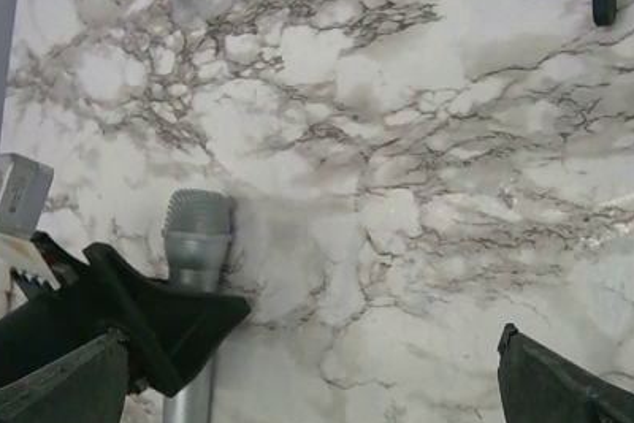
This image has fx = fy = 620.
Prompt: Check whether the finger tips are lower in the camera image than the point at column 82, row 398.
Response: No.

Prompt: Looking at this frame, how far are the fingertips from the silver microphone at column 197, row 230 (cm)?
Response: About 29.0 centimetres.

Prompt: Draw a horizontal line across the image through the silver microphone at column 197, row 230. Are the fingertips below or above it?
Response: Below.

